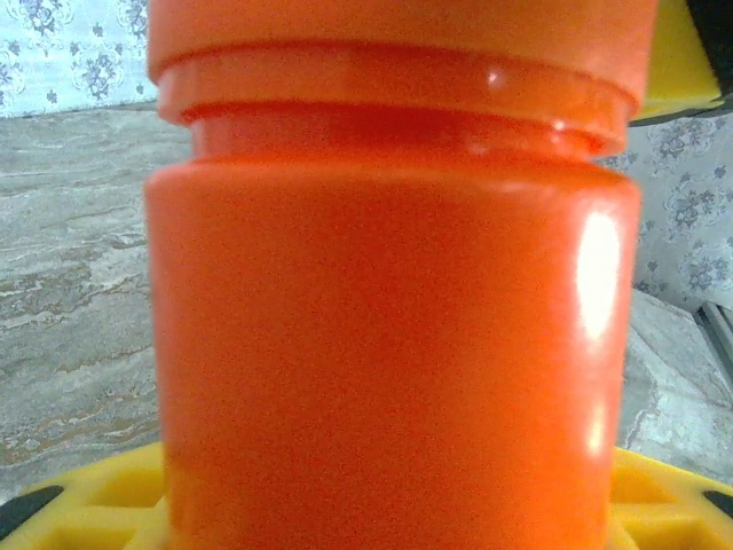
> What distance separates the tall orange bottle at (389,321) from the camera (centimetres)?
4.0cm
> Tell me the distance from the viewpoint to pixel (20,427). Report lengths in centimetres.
19.5cm
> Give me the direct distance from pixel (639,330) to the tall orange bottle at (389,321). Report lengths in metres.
0.486m
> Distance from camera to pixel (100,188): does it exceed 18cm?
Yep
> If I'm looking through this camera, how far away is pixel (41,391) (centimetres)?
21.1cm
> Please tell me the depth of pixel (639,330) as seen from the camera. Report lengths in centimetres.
44.4cm
